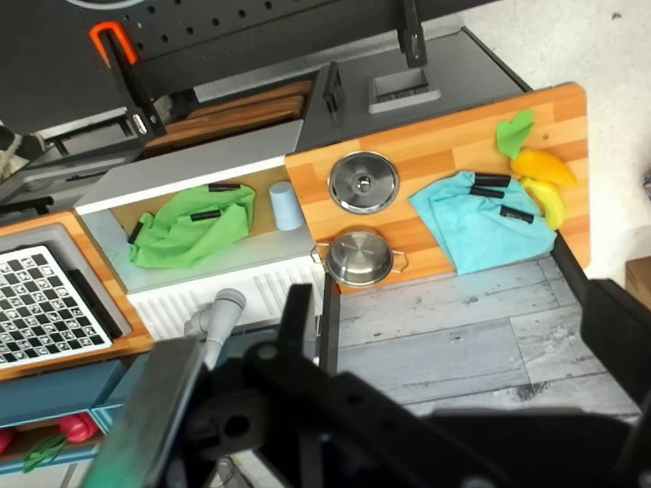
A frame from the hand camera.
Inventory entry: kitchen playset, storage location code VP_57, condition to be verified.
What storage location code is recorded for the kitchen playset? The recorded storage location code is VP_57.
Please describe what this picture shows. The picture shows an overhead view of what appears to be a small kitchen setup, with green and blue cloths, metal cookware, a light blue cup and a black-and-white patterned board, partly obscured by dark gripper parts.
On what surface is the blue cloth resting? A wooden countertop.
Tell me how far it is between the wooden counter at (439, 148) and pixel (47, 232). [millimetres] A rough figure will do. 610
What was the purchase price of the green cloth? The photo cannot tell.
